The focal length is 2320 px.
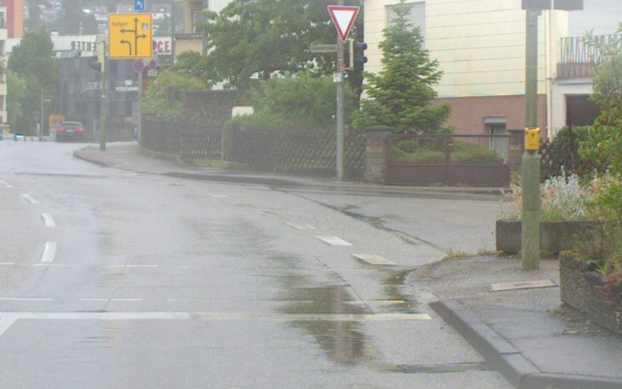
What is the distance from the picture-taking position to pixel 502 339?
14640 mm

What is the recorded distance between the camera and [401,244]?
2631 centimetres

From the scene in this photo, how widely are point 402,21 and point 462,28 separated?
2.51 metres

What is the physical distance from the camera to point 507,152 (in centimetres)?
4724

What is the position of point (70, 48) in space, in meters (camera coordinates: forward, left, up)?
(77.24, 8.03, 4.83)

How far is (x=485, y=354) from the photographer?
14.5m

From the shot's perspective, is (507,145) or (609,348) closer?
(609,348)

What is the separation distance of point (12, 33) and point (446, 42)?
93.2 feet

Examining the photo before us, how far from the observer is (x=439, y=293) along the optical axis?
19.6 metres

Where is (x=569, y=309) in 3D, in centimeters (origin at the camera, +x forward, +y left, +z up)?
(1652, -183, -81)

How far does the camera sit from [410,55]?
156ft

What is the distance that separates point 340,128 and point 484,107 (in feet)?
10.8

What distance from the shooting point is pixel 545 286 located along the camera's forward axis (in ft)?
62.0

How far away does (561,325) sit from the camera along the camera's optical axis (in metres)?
15.1

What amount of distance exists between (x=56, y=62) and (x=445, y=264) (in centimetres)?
5630

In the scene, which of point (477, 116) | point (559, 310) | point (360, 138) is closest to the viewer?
point (559, 310)

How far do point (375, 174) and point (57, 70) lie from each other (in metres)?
32.1

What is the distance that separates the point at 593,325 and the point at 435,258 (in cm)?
890

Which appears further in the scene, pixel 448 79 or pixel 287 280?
pixel 448 79

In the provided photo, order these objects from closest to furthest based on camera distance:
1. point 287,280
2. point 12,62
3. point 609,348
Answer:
point 609,348
point 287,280
point 12,62

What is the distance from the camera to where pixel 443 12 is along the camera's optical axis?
171ft

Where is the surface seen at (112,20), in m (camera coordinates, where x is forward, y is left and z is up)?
(77.54, 6.61, 5.78)

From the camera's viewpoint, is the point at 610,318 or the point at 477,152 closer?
the point at 610,318
